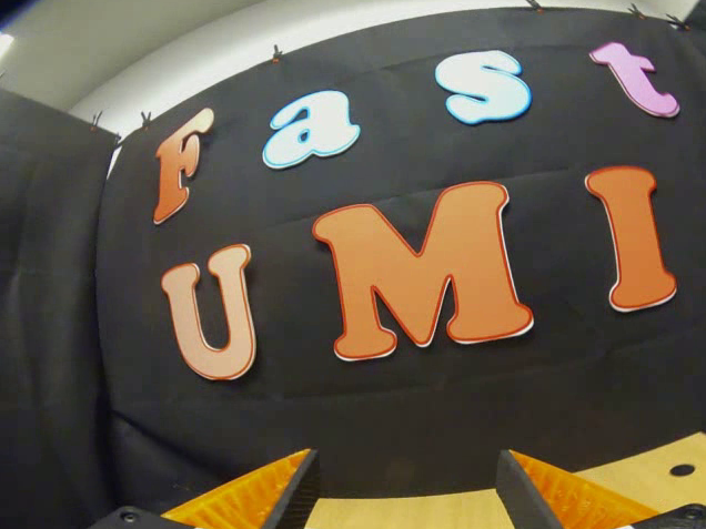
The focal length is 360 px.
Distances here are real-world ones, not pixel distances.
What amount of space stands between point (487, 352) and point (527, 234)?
268mm

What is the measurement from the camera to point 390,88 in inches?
29.16

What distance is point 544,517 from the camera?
0.066 metres

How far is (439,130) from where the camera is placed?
687 millimetres

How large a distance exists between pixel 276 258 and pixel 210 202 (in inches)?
10.71

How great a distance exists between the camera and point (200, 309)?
0.801 m

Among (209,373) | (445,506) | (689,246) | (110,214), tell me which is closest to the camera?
(689,246)

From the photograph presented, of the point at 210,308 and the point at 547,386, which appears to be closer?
the point at 547,386

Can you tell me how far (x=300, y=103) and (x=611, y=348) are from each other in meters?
0.940

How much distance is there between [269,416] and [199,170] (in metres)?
0.728

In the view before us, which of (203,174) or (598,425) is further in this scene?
(203,174)

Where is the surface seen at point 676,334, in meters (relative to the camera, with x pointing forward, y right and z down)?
(0.459, 0.616, 0.135)

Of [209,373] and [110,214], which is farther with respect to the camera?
[110,214]

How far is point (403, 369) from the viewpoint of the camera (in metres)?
0.660

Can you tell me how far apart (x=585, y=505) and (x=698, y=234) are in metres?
0.749

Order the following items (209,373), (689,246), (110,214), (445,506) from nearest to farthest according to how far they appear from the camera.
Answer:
(689,246)
(445,506)
(209,373)
(110,214)

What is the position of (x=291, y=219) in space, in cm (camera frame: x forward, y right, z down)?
(75.1, -13.3, -11.2)

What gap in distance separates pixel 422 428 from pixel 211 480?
2.105 feet

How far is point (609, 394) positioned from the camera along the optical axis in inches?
21.15

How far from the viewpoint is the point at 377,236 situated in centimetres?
68.6

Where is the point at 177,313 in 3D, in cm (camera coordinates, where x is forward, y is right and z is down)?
(81.8, -45.1, 12.6)

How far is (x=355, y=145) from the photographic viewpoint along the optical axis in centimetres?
73.8

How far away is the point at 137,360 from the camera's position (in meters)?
0.852
